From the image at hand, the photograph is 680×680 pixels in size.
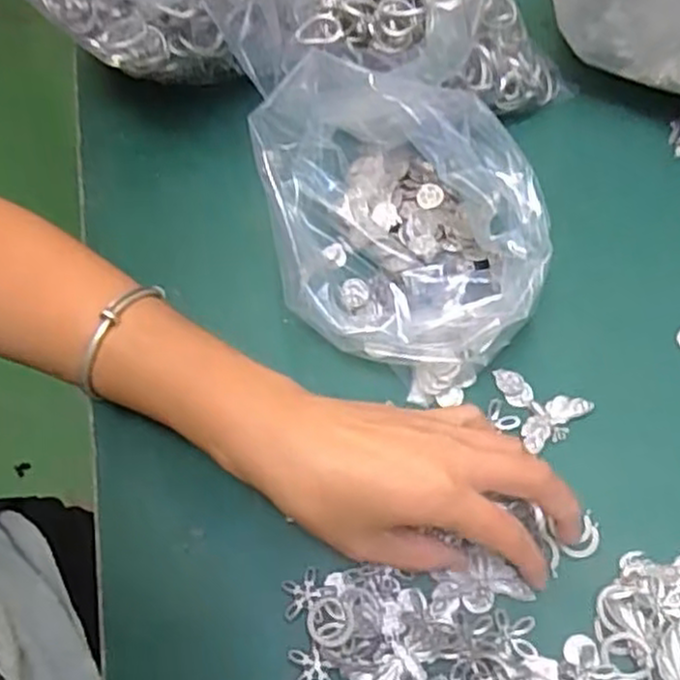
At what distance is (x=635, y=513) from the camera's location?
370 mm

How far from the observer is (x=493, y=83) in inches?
17.43

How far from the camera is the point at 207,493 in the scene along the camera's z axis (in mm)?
360

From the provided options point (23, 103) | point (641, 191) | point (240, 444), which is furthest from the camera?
point (23, 103)

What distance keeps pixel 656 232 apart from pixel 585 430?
138mm

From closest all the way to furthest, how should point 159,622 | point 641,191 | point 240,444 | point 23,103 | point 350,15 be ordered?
point 240,444 → point 159,622 → point 350,15 → point 641,191 → point 23,103

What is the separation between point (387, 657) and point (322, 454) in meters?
0.103

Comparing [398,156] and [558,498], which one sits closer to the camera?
[558,498]

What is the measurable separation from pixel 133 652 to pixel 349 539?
0.384 ft

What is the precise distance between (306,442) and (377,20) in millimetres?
238

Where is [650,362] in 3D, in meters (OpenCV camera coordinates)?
(0.169, 0.012, 0.410)

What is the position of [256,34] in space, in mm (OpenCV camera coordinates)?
(-48, -177, 435)

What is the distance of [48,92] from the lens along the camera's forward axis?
1446mm

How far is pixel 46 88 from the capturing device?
1441 mm

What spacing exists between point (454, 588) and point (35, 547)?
10.27 inches

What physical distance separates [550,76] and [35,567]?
43.7 centimetres

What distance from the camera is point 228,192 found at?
1.450 feet

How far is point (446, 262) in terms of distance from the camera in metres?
0.397

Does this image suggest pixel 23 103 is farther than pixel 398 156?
Yes

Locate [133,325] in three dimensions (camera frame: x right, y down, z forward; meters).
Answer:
(-0.093, -0.006, 0.334)

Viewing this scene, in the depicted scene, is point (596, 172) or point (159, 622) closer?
point (159, 622)

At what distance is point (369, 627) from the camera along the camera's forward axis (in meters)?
0.335

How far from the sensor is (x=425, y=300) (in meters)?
0.397
